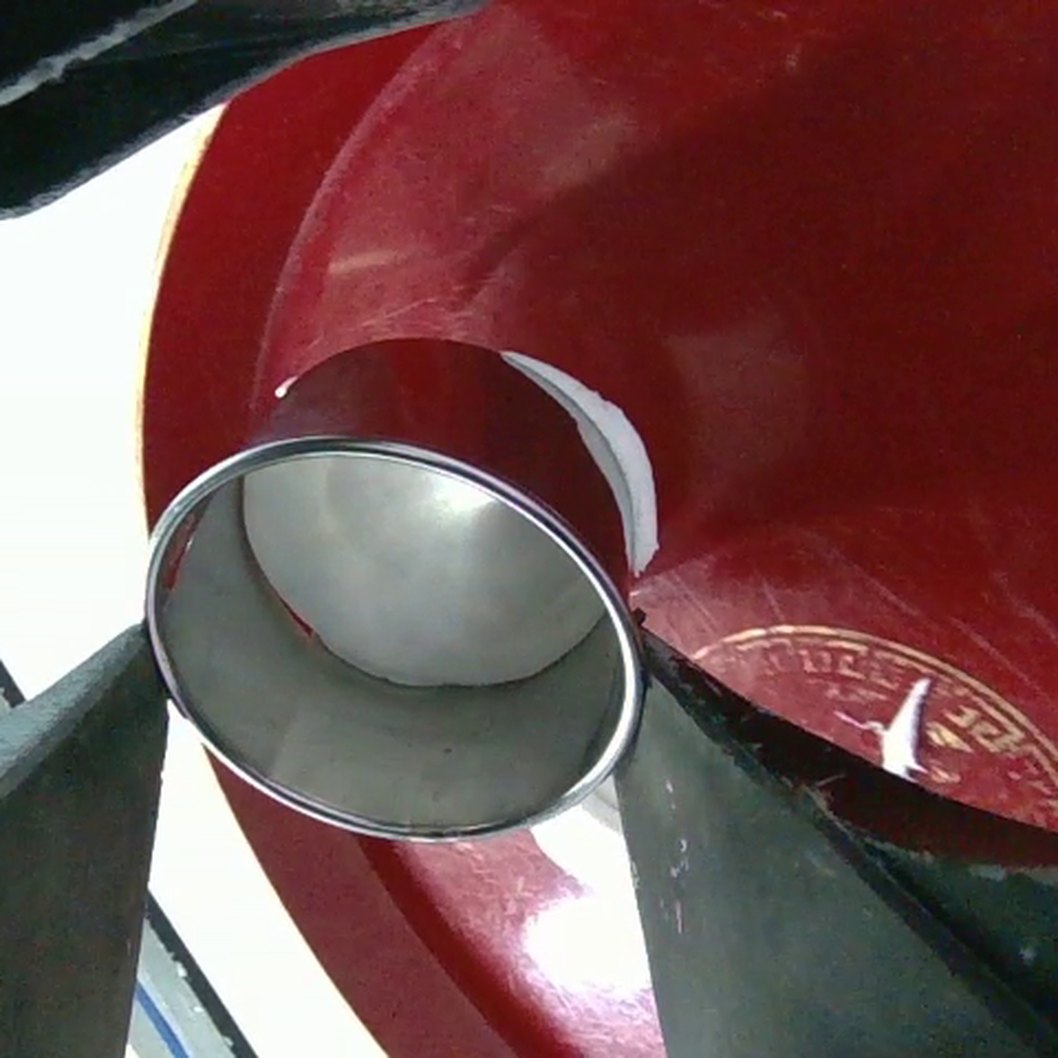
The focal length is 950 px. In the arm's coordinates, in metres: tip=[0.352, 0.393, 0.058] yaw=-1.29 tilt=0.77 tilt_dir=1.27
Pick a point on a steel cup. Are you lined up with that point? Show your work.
Steel cup: at (426, 565)
Going straight down, the gripper lands at: (422, 622)
Offset right in the image ≈ 0.000 m
Offset up in the image ≈ 0.010 m
Image right, in the arm's axes = (cos(yaw), sin(yaw)) = (cos(-1.29), sin(-1.29)) = (0.277, -0.961)
Image up, in the arm's axes = (-sin(yaw), cos(yaw)) = (0.961, 0.277)
Move = offset right × image right + offset up × image up = 0.000 × (0.277, -0.961) + 0.010 × (0.961, 0.277) = (0.010, 0.003) m
Target = tip + move = (0.352, 0.393) + (0.010, 0.003) = (0.362, 0.396) m
Distance to move = √(0.010² + 0.003²) = 0.010 m
Lined up (within 0.02 m)? 0.010 < 0.02, so yes
